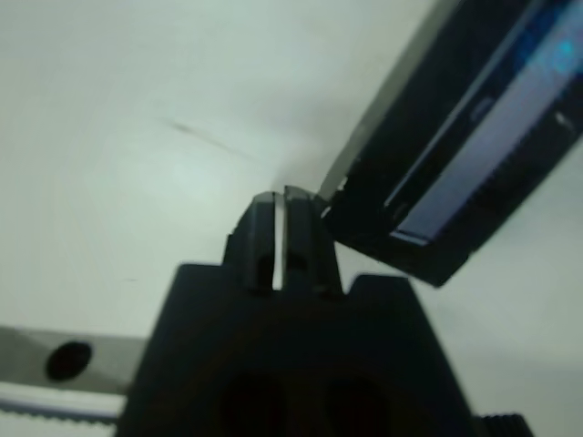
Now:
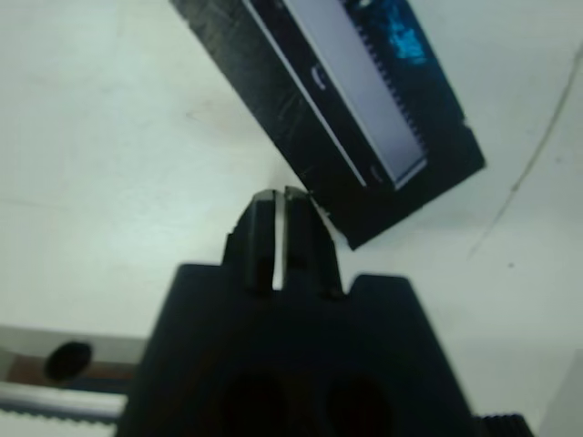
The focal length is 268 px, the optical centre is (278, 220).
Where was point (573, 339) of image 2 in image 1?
out of view
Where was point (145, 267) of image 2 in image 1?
hidden
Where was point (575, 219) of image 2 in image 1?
out of view
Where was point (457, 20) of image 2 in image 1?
out of view
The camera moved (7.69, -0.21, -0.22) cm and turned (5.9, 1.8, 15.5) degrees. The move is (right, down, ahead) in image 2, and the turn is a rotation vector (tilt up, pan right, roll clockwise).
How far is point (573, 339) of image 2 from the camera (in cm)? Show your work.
Same point in image 1: out of view, so can't triangulate
Depth by eye ≈ 15.5 cm
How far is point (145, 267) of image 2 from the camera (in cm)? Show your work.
Same point in image 1: hidden, so can't triangulate
Depth by eye ≈ 13.3 cm
